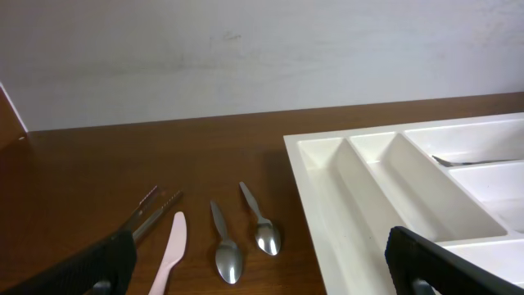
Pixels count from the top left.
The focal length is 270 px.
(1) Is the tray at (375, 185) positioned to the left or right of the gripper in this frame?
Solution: right
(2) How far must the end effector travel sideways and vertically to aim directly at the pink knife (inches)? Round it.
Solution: left by 4 inches, down by 6 inches
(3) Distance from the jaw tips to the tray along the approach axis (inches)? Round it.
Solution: about 7 inches
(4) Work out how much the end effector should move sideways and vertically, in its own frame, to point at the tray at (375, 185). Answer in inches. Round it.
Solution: right by 5 inches, down by 4 inches
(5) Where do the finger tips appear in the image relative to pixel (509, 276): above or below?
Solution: above
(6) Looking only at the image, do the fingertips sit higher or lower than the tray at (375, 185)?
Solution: lower
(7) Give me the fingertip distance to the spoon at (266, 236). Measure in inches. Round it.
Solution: about 8 inches
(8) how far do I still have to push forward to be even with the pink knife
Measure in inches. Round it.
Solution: about 6 inches
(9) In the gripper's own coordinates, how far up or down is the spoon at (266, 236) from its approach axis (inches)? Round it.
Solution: down by 6 inches
